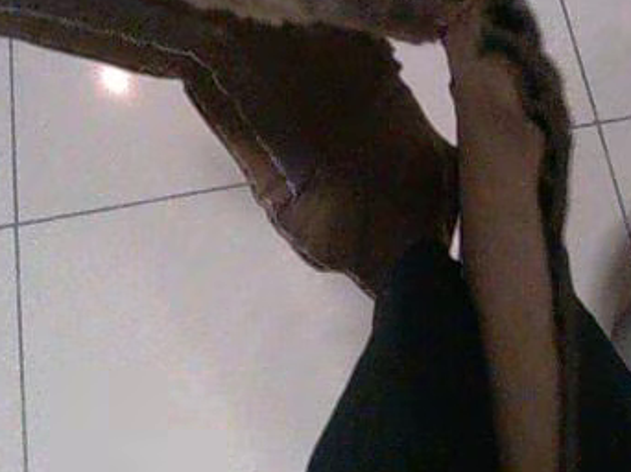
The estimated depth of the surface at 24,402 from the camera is 66.6cm.
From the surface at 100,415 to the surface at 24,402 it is 6.6cm.
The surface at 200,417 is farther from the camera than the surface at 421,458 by 58.4cm.
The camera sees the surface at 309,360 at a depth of 64.5cm.
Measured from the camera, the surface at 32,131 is 72.9cm away.
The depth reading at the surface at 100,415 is 65.6cm.
